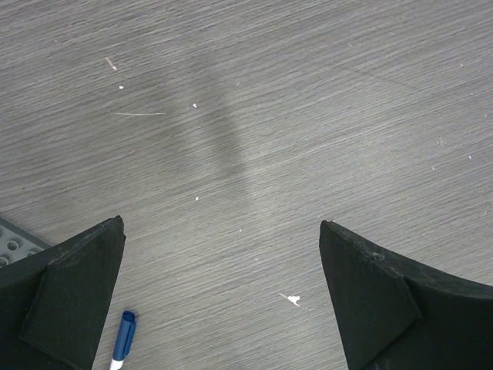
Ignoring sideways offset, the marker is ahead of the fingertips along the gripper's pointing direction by 0.3 inches.
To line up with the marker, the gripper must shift left.
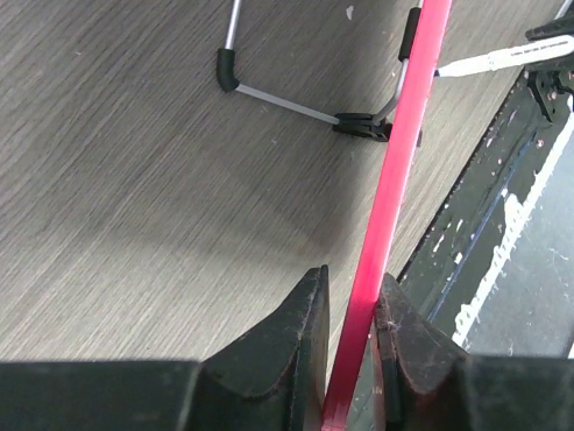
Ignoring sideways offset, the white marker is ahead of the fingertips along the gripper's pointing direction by 6.3 inches.
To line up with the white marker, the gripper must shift right.
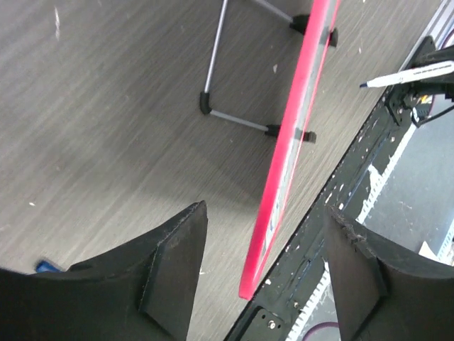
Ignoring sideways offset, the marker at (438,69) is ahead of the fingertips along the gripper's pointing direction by 5.9 inches.
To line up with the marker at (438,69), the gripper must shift right.
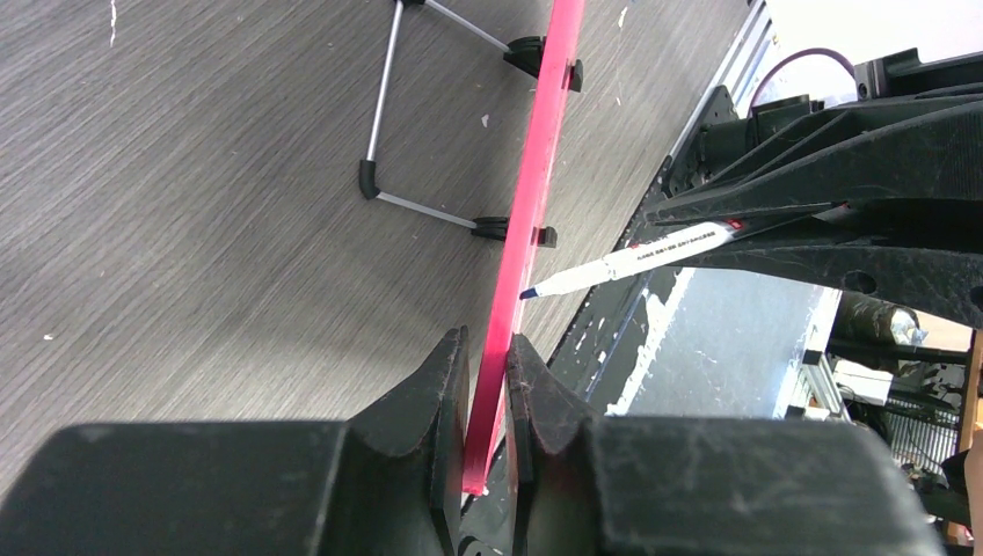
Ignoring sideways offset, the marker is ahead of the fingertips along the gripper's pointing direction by 1.8 inches.
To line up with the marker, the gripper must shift right.
